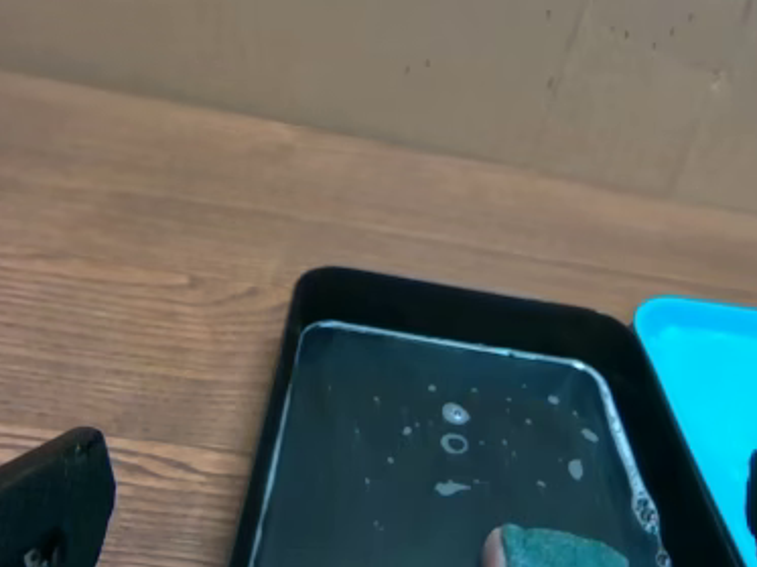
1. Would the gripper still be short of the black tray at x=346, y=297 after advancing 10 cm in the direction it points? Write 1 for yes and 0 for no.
1
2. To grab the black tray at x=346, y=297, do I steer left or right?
Left
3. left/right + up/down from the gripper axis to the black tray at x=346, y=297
Left by 4.6 cm, then down by 11.5 cm
